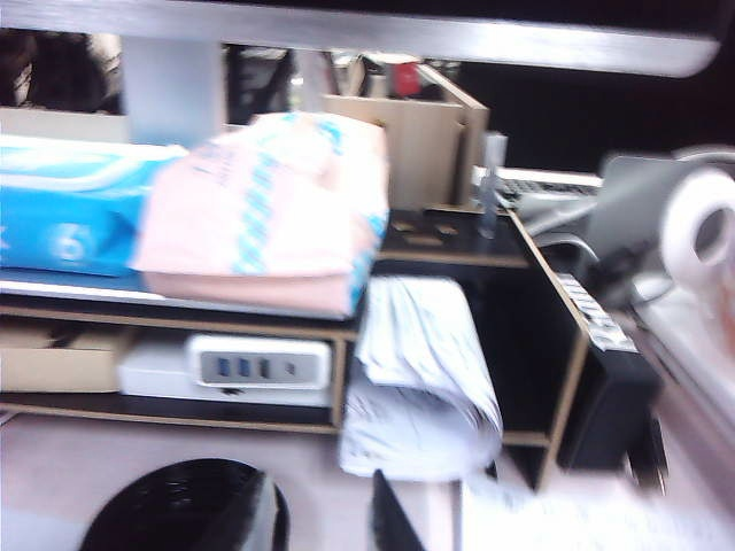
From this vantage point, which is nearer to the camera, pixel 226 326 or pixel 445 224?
pixel 226 326

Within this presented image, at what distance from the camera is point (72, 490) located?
30.7 cm

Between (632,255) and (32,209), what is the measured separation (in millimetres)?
480

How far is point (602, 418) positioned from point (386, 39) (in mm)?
257

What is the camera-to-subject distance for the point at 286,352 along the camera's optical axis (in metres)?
0.292

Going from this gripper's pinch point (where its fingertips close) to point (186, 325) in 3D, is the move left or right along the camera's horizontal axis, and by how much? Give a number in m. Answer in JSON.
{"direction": "left", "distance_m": 0.094}

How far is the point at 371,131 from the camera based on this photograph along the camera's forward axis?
1.320 ft

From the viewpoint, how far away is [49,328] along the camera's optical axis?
31.9 cm

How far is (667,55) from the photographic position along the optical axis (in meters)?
0.278

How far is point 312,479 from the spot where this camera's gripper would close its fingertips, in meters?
0.253

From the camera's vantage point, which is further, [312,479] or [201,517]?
[312,479]

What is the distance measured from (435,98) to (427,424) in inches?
13.50

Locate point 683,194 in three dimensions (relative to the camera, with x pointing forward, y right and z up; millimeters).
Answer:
(402, 237, 61)

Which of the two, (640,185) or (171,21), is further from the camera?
(640,185)

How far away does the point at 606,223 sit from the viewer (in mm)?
517

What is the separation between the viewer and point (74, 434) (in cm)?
34.8

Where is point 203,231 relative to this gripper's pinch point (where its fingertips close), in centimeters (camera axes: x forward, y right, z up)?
(16.2, -7.5, 5.8)

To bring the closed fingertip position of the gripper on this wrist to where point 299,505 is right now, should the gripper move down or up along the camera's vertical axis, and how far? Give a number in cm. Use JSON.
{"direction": "down", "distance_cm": 10.0}

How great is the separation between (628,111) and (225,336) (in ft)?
1.996

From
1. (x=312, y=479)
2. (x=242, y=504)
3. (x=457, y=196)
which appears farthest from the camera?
(x=457, y=196)

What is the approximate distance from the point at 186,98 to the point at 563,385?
31.7 cm

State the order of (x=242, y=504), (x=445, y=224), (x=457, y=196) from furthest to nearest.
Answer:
(x=457, y=196)
(x=445, y=224)
(x=242, y=504)

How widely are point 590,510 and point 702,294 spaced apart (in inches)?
8.32

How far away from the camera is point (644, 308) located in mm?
461

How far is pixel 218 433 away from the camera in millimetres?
360

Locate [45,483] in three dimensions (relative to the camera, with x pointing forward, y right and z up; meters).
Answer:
(0.310, -0.195, -0.125)

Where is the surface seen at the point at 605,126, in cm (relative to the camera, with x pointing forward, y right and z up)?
(68.9, 30.4, 19.3)
